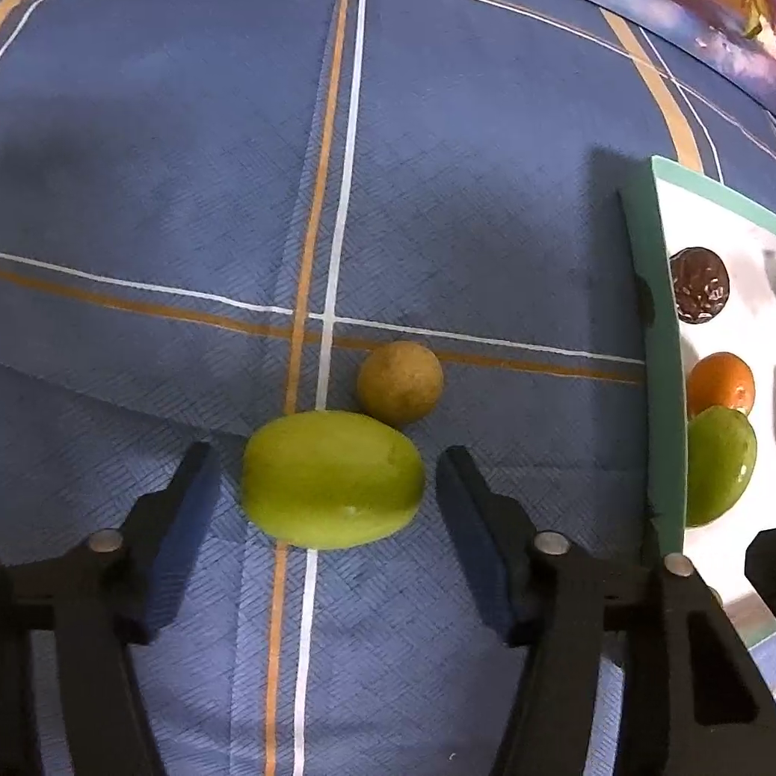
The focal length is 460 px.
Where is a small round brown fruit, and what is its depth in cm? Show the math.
Location: (401, 379)
Endpoints: (362, 363), (437, 401)
Apparent size = sqrt((437 - 362)**2 + (401 - 363)**2) = 84 px
True size ~ 2.5 cm
Distance from the camera = focal length * true size / apparent size = 460 * 2.5 / 84 = 13.7 cm
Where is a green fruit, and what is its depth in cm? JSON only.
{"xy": [326, 481], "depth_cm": 10.6}
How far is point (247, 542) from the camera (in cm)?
12.9
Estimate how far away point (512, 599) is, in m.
0.064
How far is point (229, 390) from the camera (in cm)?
14.2
